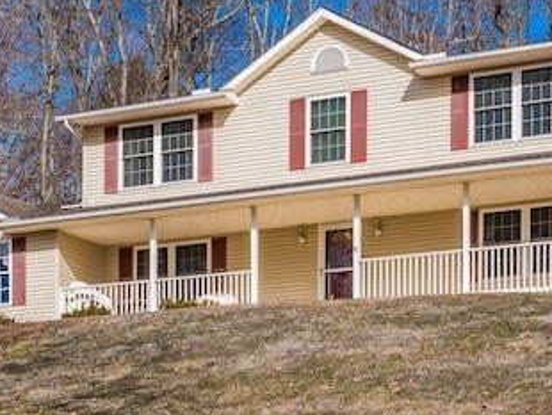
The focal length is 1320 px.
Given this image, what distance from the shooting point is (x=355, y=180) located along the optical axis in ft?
77.8

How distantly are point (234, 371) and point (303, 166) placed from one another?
24.3 ft

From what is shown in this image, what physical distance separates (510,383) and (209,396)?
4.17 m

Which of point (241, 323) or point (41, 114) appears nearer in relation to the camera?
point (241, 323)

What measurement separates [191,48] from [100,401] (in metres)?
25.8

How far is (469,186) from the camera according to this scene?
77.0 ft

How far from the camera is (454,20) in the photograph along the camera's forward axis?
41050 millimetres

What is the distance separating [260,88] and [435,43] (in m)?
14.8

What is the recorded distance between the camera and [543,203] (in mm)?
24491

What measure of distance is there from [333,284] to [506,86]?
5295mm

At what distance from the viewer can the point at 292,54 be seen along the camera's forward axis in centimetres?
2633

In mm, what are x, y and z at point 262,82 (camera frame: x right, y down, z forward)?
(-269, -2522, 26665)

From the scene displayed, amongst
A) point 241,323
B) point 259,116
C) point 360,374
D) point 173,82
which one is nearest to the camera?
point 360,374

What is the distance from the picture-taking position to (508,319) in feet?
65.1

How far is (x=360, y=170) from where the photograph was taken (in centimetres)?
2521

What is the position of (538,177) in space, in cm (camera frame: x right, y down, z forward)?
(461, -53, 2304)

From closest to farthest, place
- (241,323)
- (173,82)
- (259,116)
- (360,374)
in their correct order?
(360,374) < (241,323) < (259,116) < (173,82)

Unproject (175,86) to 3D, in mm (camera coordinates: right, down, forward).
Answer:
(-3063, -3688, 40178)

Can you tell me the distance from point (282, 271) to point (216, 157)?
2699mm

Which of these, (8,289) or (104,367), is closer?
(104,367)

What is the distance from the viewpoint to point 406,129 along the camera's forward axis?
25.0m

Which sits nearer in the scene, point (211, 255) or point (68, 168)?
point (211, 255)

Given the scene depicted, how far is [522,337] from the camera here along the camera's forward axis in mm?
18776
